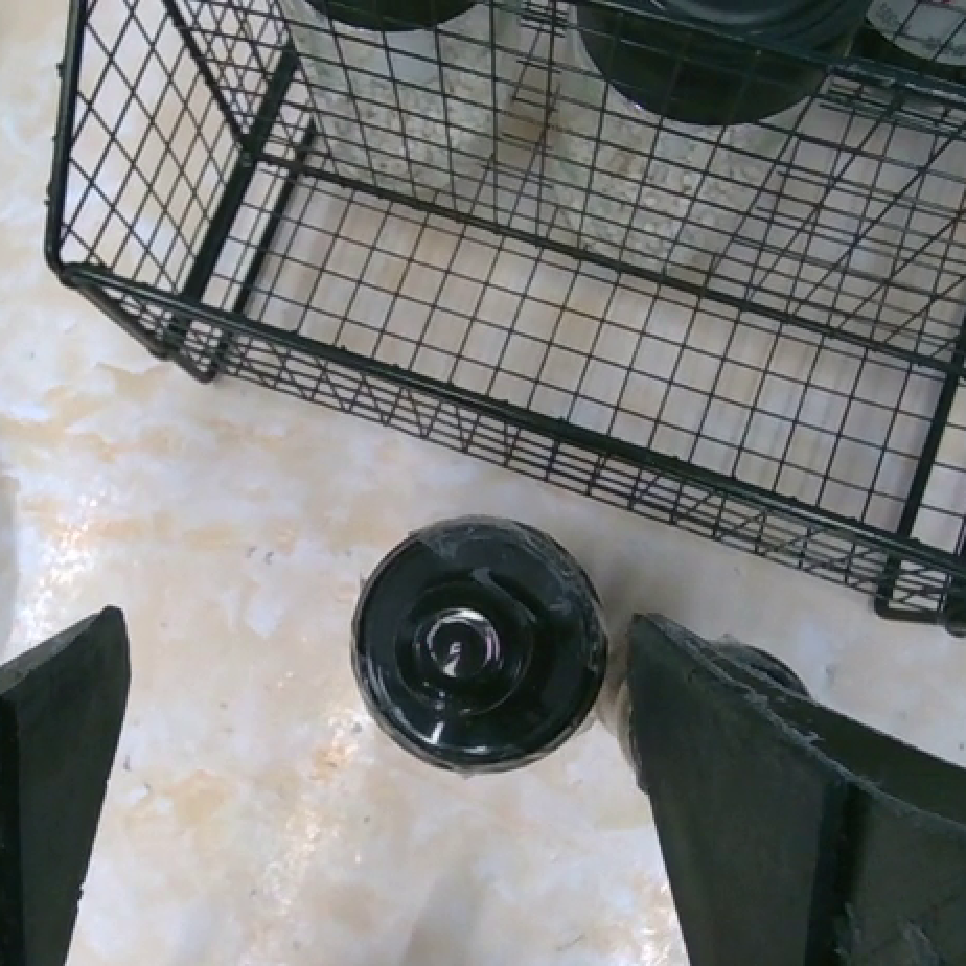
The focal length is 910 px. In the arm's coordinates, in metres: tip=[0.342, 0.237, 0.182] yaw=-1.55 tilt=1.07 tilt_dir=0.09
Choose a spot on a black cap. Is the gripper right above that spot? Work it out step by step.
Black cap: at (481, 642)
Spot straight below the gripper: (394, 640)
Error right in the image ≈ 0.017 m
Error up in the image ≈ -0.001 m
Image right, in the arm's axes = (cos(yaw), sin(yaw)) = (cos(-1.55), sin(-1.55)) = (0.021, -1.000)
Image up, in the arm's axes = (-sin(yaw), cos(yaw)) = (1.000, 0.021)
Move = error right × image right + error up × image up = 0.017 × (0.021, -1.000) + (-0.001) × (1.000, 0.021) = (-0.001, -0.017) m
Target = tip + move = (0.342, 0.237) + (-0.001, -0.017) = (0.341, 0.220) m
Distance to move = √((-0.001)² + (-0.017)²) = 0.017 m
Lined up (within 0.02 m)? 0.017 < 0.02, so yes
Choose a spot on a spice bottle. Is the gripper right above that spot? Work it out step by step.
Spice bottle: at (408, 61)
Spot straight below the gripper: (394, 640)
Error right in the image ≈ 0.000 m
Error up in the image ≈ 0.143 m
Image right, in the arm's axes = (cos(yaw), sin(yaw)) = (cos(-1.55), sin(-1.55)) = (0.021, -1.000)
Image up, in the arm's axes = (-sin(yaw), cos(yaw)) = (1.000, 0.021)
Move = error right × image right + error up × image up = 0.000 × (0.021, -1.000) + 0.143 × (1.000, 0.021) = (0.143, 0.003) m
Target = tip + move = (0.342, 0.237) + (0.143, 0.003) = (0.485, 0.240) m
Distance to move = √(0.143² + 0.003²) = 0.143 m
Lined up (within 0.02 m)? 0.143 ≥ 0.02, so no
